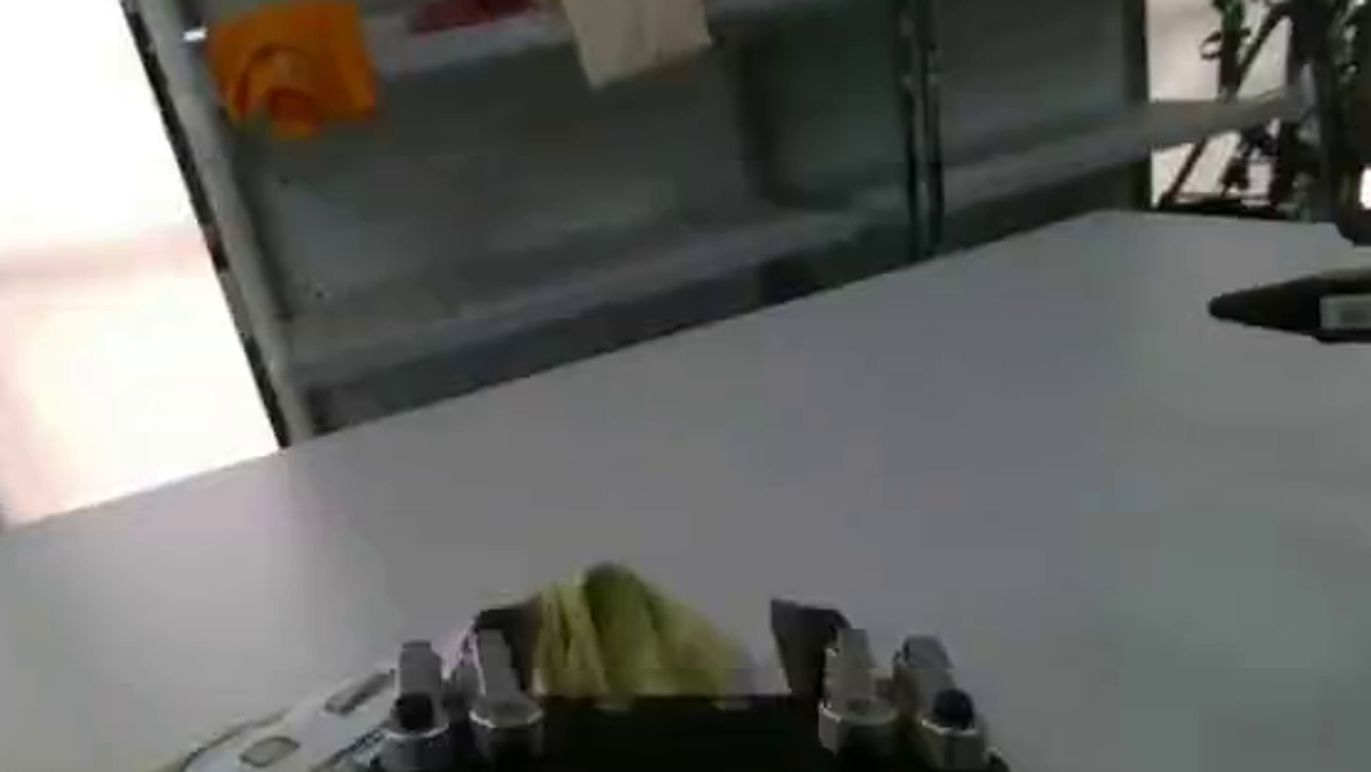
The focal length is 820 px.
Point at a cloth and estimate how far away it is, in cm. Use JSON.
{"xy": [287, 53], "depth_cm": 96.8}
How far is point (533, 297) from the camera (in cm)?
117.3
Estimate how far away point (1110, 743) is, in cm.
22.3
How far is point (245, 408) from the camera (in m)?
1.634
